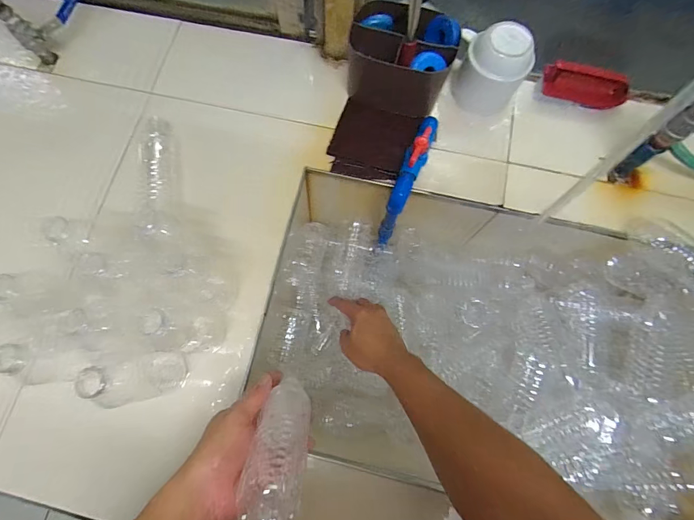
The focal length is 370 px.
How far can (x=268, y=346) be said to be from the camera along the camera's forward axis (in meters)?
0.571

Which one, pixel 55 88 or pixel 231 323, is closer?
pixel 231 323

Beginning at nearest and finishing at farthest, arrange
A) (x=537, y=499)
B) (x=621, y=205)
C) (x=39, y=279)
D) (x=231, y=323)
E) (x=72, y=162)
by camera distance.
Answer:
(x=537, y=499), (x=39, y=279), (x=231, y=323), (x=621, y=205), (x=72, y=162)

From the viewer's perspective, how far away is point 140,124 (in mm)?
581

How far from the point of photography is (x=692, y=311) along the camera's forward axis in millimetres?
637

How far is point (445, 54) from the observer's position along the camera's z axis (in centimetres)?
52.5

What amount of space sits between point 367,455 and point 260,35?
28.91 inches

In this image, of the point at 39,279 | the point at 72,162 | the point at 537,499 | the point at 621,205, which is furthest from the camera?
the point at 72,162

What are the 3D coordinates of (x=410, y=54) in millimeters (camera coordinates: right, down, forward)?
(87, -292, 523)

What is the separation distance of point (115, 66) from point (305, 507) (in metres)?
0.764

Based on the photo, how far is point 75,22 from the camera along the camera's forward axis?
1.976 feet

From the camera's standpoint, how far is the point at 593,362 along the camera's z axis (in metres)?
0.620

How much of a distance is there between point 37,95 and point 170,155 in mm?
311

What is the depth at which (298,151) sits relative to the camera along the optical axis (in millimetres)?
593

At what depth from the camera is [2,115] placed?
24.36 inches

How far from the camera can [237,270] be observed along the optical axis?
54.8 centimetres

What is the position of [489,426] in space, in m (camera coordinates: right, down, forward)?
(0.135, 0.160, 0.377)

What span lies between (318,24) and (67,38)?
43.9cm

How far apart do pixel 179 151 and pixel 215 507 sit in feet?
1.567

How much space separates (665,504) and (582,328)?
26.9 cm

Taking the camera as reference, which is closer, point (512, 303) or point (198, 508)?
point (198, 508)

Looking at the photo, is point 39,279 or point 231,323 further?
point 231,323

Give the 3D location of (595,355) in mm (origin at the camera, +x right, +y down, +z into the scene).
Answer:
(389, 149, 623)
